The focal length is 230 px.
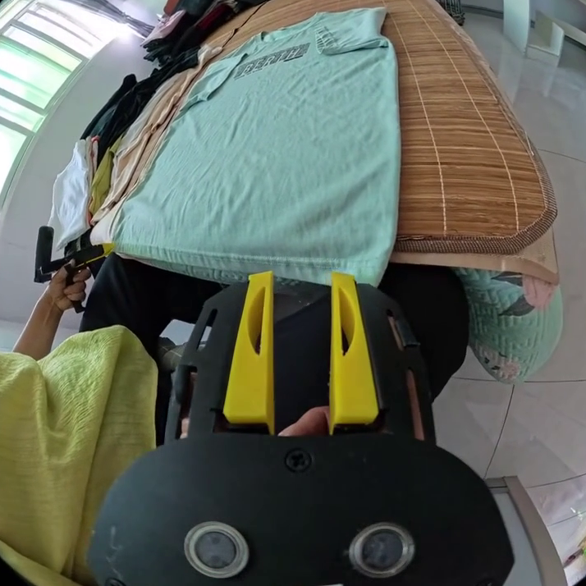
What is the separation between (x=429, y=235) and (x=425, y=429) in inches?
6.64

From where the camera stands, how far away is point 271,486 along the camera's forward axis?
4.1 cm

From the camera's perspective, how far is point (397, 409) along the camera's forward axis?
60mm

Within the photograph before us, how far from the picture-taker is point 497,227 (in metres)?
0.144

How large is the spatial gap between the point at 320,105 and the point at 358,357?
1.147 ft

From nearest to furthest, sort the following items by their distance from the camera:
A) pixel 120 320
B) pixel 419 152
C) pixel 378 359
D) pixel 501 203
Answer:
pixel 378 359 → pixel 501 203 → pixel 419 152 → pixel 120 320

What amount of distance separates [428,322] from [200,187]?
35.6 centimetres

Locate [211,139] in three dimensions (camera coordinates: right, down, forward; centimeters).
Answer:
(-16.5, -29.9, 37.8)

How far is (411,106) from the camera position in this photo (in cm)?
20.9

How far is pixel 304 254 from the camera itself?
22.2 cm

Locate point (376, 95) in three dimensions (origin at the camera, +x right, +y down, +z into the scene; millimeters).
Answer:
(109, -265, 227)

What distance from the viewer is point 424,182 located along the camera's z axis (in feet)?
0.573

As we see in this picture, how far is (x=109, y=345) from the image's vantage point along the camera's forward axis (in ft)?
0.858

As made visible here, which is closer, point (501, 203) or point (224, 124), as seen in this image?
point (501, 203)

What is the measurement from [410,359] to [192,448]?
7.4 centimetres

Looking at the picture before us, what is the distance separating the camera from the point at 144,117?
593mm

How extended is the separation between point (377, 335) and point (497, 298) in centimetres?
21.5

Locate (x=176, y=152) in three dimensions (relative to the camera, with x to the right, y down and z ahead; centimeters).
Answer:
(-27.4, -32.3, 43.6)

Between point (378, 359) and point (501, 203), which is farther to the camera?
point (501, 203)

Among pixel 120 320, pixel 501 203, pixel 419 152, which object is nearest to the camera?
pixel 501 203

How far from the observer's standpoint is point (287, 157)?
0.816 ft
